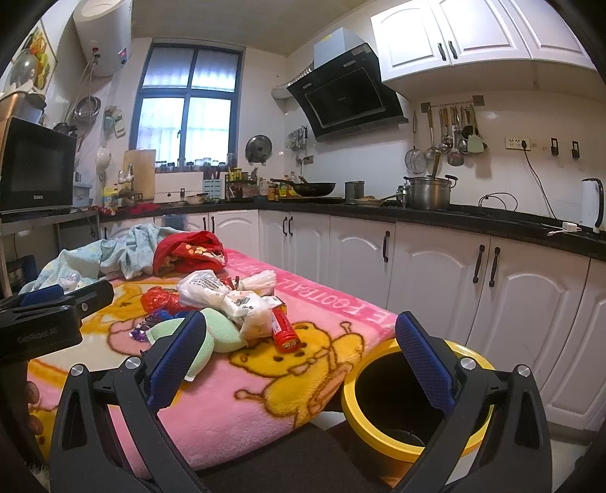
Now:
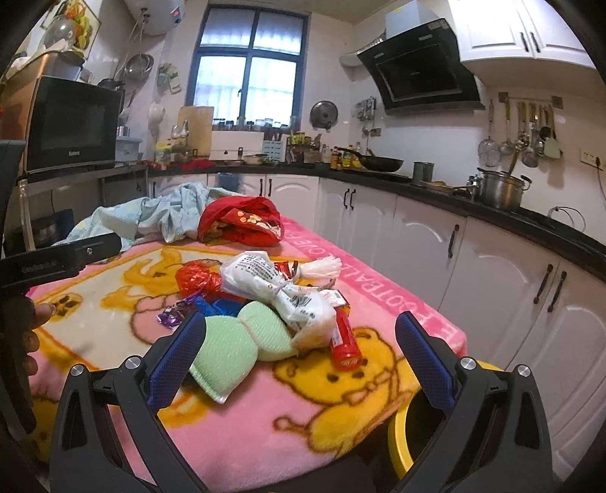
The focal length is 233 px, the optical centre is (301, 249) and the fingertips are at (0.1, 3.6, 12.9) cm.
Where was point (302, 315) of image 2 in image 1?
[244, 309]
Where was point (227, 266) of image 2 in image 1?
[182, 283]
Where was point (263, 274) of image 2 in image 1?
[211, 285]
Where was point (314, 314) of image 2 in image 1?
[252, 307]
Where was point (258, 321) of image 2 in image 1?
[211, 320]
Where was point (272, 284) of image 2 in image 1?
[219, 292]
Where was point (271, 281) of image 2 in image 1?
[218, 290]
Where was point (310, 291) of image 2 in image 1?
[248, 293]
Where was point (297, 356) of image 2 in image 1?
[247, 347]
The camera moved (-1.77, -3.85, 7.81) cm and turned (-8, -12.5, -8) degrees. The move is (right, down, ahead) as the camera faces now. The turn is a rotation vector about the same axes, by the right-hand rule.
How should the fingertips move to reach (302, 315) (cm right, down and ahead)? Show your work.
Match in image 1: (244, 309)
Lens distortion: small
Corrected for the turn = (244, 309) rotated by (8, 12.5, 8) degrees = (291, 269)
Shift in y = 269 - 315 = -46 px
Pixels from centre = 269 - 249 = 20 px
Depth = (focal length · move down - pixels from centre · move ahead) / shift = (233 · (-3.85) - 20 · 7.81) / (-46) = (-897.05 - 156.2) / (-46) = -1053.25 / (-46) = 22.9 cm
Right of the camera ≈ 0.2 cm
Down from the camera ≈ 6.7 cm
Offset = (right, down, depth) - fingertips = (0.2, 6.7, 22.9) - (0.1, 3.6, 12.9) = (0.1, 3.1, 10.0) cm
Is that point where the fingertips would close? no
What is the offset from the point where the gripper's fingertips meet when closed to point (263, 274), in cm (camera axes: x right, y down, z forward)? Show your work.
Match in image 1: (211, 285)
Lens distortion: too large to triangulate
Estimated depth ≈ 28.7 cm
Right of the camera = (x - centre x) · depth / focal length = (263 - 301) · 28.7 / 233 = -4.7 cm
Down from the camera = (y - centre y) · depth / focal length = (274 - 249) · 28.7 / 233 = 3.1 cm
Offset = (right, down, depth) - fingertips = (-4.7, 3.1, 28.7) - (0.1, 3.6, 12.9) = (-4.8, -0.5, 15.8) cm
Is that point where the fingertips would close? no
